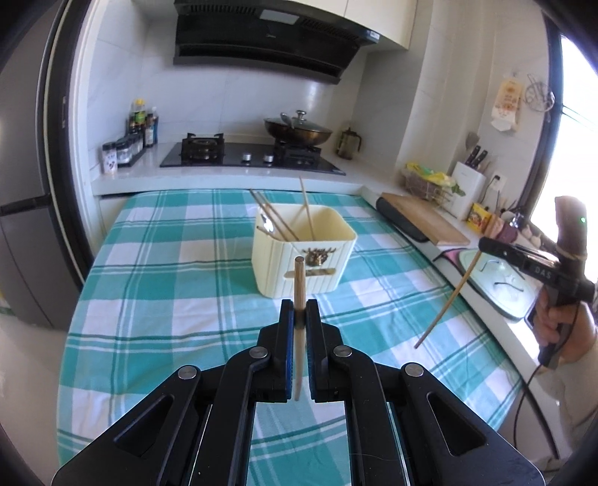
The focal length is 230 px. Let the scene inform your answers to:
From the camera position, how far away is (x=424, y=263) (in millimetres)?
593

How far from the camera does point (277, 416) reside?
0.24m

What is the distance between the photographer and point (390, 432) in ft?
0.12

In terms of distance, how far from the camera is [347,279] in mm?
490

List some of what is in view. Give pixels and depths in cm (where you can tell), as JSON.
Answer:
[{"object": "teal-and-white checked cloth", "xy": [157, 269], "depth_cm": 39.4}, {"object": "cream ribbed plastic utensil box", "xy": [304, 252]}]

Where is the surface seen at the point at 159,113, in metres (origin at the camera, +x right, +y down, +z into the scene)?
(-0.721, -0.702, 0.900)

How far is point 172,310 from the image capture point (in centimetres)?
33.3

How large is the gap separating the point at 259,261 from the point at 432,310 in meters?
0.40

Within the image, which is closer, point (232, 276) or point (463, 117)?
point (232, 276)

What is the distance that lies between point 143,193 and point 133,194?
42 mm

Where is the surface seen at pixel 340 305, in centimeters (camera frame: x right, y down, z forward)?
(8.3, 11.0, 42.3)

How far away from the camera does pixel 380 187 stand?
92.3 cm

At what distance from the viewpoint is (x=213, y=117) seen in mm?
1035

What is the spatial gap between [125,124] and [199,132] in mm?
428

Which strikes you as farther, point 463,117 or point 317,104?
point 317,104

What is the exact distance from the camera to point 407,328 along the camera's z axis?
401mm

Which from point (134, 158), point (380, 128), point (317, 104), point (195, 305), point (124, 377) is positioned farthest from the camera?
point (317, 104)

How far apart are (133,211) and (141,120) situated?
2.033 ft
